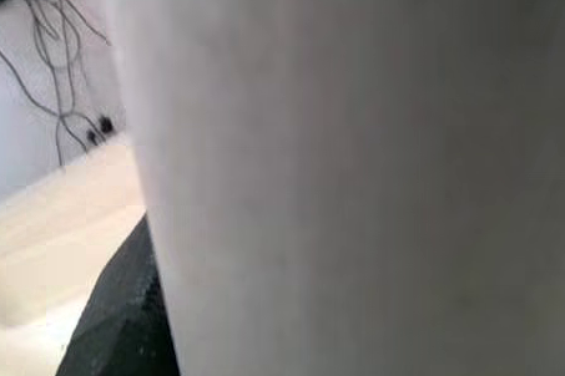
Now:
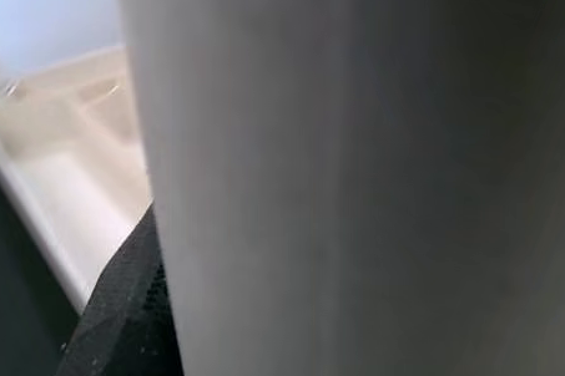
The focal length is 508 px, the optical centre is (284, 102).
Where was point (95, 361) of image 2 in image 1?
on the gripper
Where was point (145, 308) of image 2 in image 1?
on the gripper
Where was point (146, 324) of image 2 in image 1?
on the gripper
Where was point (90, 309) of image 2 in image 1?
on the gripper
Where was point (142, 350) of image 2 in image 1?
on the gripper
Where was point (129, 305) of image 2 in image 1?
on the gripper
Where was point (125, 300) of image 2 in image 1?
on the gripper
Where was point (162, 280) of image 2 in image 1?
on the gripper
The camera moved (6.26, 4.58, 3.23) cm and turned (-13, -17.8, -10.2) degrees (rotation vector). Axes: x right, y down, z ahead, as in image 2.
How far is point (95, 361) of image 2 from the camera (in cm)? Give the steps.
Same point in image 1: it moves with the camera, so can't triangulate
Estimated depth ≈ 5.7 cm
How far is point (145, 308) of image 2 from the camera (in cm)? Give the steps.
Same point in image 1: it moves with the camera, so can't triangulate
Estimated depth ≈ 6.2 cm
